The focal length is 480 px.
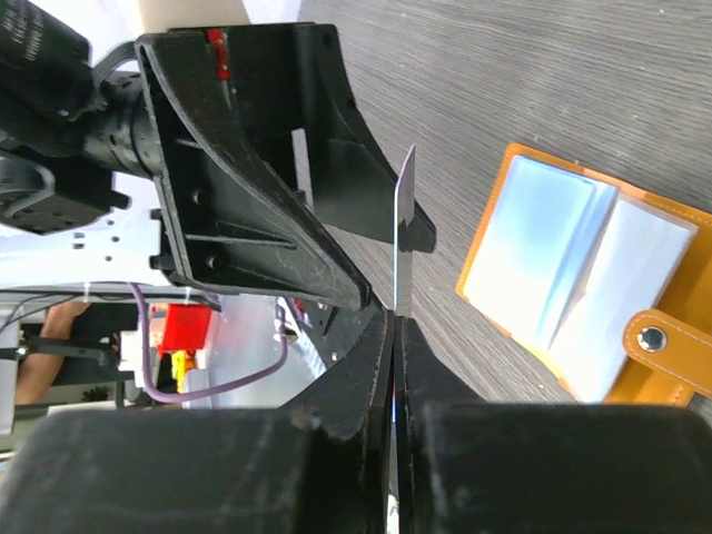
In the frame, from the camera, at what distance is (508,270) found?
0.273m

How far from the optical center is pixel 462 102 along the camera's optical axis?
33.4 centimetres

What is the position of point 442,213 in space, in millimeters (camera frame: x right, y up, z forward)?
(63, 39, 346)

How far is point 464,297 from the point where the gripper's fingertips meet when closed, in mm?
168

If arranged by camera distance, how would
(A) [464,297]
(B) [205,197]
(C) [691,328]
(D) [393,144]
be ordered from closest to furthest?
1. (C) [691,328]
2. (B) [205,197]
3. (A) [464,297]
4. (D) [393,144]

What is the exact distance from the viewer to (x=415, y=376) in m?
0.092

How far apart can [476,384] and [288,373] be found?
305mm

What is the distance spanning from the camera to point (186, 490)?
0.032 metres

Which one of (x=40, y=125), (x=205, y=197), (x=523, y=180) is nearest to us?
(x=205, y=197)

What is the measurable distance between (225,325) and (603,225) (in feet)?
2.243

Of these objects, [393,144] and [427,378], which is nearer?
[427,378]

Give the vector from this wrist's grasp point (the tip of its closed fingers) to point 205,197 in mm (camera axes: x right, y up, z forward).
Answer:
(-73, 46, 55)

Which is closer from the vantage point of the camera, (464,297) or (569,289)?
(569,289)

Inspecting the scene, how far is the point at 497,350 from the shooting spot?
29.1 cm

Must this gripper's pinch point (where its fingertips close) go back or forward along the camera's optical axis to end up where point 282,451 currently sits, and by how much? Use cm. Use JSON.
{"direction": "back", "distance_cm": 11.6}

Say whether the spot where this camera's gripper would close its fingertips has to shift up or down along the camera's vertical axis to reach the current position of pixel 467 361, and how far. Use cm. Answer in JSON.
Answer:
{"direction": "down", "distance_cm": 4.5}

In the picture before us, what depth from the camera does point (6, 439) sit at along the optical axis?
0.753 meters

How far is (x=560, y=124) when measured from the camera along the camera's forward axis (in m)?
0.260

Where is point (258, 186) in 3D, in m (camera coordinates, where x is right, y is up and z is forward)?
(-0.036, 0.031, 0.187)

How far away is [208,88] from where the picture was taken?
183 millimetres

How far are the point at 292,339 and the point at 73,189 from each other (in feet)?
1.088

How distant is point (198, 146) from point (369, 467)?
0.164 m

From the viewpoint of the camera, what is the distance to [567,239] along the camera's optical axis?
240 mm

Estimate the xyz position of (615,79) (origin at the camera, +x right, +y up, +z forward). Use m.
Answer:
(0.132, 0.095, 0.232)

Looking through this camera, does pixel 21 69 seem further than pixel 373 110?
No

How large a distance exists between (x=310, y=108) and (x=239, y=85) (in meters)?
0.038

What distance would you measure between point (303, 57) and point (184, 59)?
0.068 metres
